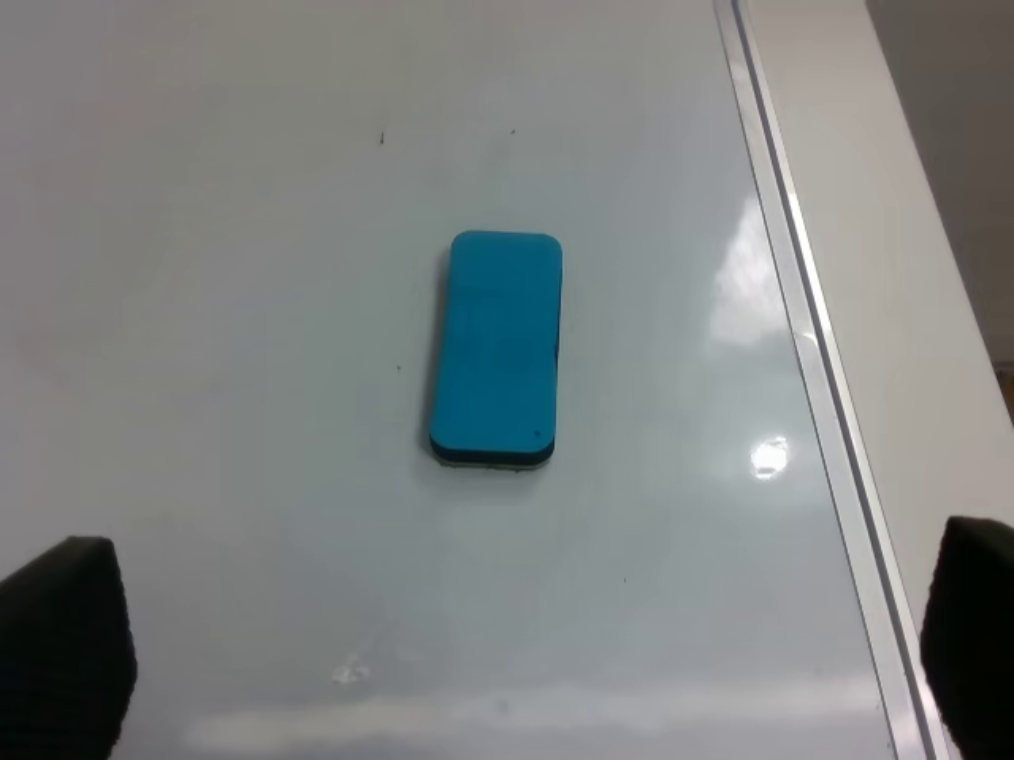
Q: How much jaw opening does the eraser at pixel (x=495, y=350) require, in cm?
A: 5.0 centimetres
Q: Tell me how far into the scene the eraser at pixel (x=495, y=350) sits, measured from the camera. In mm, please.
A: 396 millimetres
